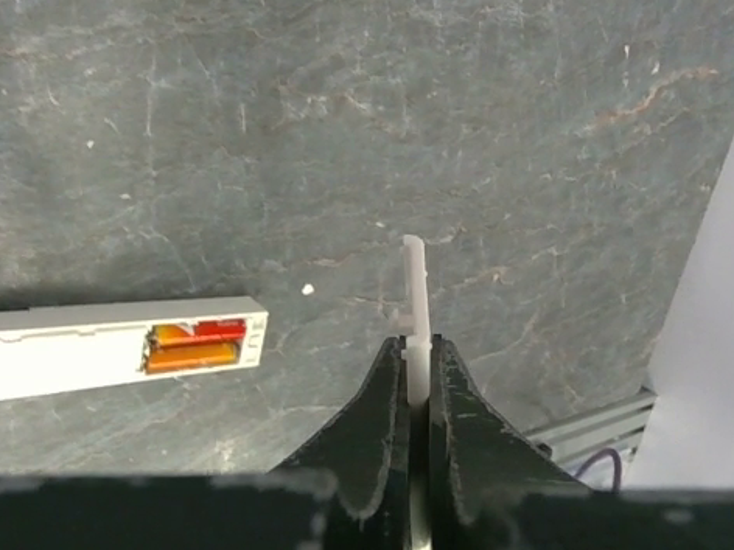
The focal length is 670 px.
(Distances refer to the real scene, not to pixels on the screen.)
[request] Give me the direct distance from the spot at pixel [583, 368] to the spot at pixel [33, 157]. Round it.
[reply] 49 centimeters
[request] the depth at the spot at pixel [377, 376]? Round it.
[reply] 12 centimeters
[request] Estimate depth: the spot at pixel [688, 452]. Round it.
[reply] 71 centimeters
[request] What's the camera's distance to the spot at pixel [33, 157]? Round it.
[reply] 26 centimeters
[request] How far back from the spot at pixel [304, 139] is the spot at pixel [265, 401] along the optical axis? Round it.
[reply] 5 centimeters
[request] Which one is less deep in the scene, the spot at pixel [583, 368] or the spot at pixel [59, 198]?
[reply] The spot at pixel [59, 198]
